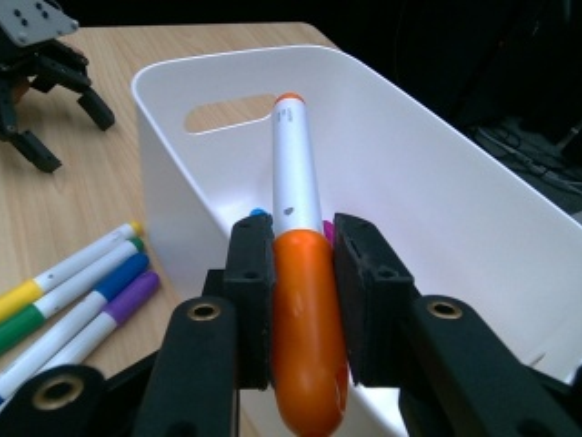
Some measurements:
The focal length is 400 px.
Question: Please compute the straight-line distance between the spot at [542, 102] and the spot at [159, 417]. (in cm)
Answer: 236 cm.

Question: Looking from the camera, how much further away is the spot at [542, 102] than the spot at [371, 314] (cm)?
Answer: 190 cm.

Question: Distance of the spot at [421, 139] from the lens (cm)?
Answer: 29 cm.

